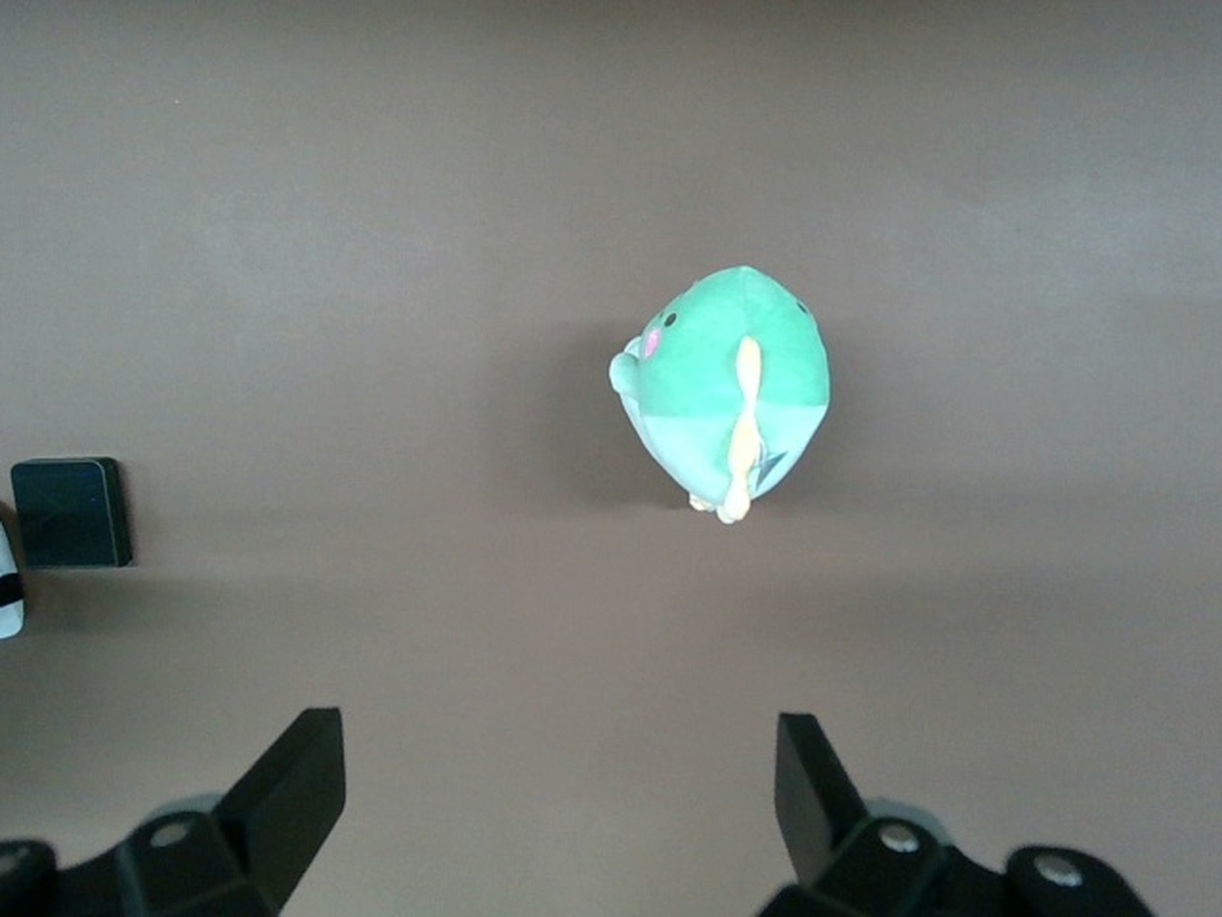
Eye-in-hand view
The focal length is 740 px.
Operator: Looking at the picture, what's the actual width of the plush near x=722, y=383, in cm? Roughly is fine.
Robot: 11 cm
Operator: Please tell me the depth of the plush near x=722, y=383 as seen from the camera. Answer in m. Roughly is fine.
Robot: 0.36 m
